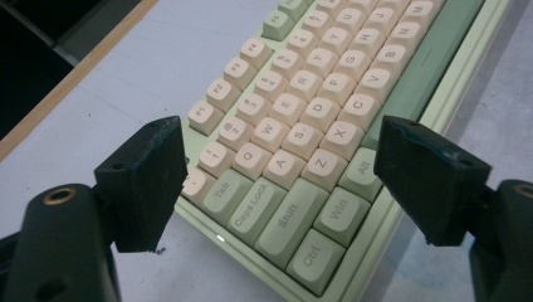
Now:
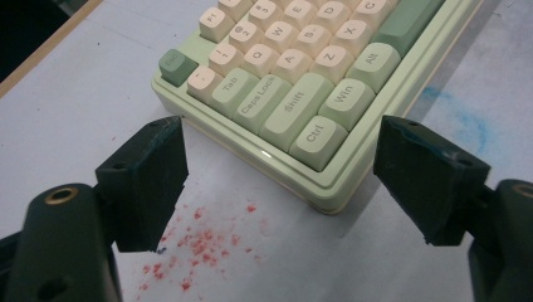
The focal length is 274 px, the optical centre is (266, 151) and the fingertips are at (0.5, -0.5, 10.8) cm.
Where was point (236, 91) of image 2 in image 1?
[229, 197]
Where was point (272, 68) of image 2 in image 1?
[264, 171]
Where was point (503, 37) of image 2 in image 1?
[492, 129]
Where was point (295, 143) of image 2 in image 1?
[292, 264]
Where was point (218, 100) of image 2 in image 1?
[209, 208]
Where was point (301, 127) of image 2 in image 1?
[297, 244]
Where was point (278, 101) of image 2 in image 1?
[272, 210]
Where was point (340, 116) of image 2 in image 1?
[337, 234]
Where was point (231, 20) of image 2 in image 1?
[221, 112]
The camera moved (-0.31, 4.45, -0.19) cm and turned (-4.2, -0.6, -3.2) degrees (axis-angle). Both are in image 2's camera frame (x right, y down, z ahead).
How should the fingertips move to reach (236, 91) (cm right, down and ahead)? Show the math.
In image 1: (229, 197)
Lens distortion: small
With the camera's turn undone = (229, 197) rotated by (4.2, 0.6, 3.2) degrees = (230, 174)
Shift in y = 174 - 91 = 83 px
Pixels from centre = 174 - 151 = 23 px
Depth = (focal length * move down - pixels from centre * move ahead) / shift = (274 * 4.45 - 23 * (-0.19)) / 83 = (1219.3 - (-4.37)) / 83 = 1223.67 / 83 = 14.7 cm
Right of the camera = (x - centre x) * depth / focal length = (236 - 266) * 14.7 / 274 = -1.6 cm
Down from the camera = (y - centre y) * depth / focal length = (91 - 151) * 14.7 / 274 = -3.2 cm
From the fingertips = (right, down, depth) - fingertips = (-1.6, -3.2, 14.7) - (0.5, -0.5, 10.8) = (-2.1, -2.7, 3.9) cm
Between the fingers? no
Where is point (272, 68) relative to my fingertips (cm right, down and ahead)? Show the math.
In image 1: (264, 171)
Lens distortion: small
With the camera's turn undone = (264, 171) rotated by (4.2, 0.6, 3.2) degrees = (266, 151)
Shift in y = 151 - 68 = 83 px
Pixels from centre = 151 - 151 = 0 px
Depth = (focal length * move down - pixels from centre * move ahead) / shift = (274 * 4.45 - 0 * (-0.19)) / 83 = (1219.3 - 0) / 83 = 1219.3 / 83 = 14.7 cm
Right of the camera = (x - centre x) * depth / focal length = (272 - 266) * 14.7 / 274 = 0.3 cm
Down from the camera = (y - centre y) * depth / focal length = (68 - 151) * 14.7 / 274 = -4.5 cm
From the fingertips = (right, down, depth) - fingertips = (0.3, -4.5, 14.7) - (0.5, -0.5, 10.8) = (-0.2, -4.0, 3.9) cm
Between the fingers? no
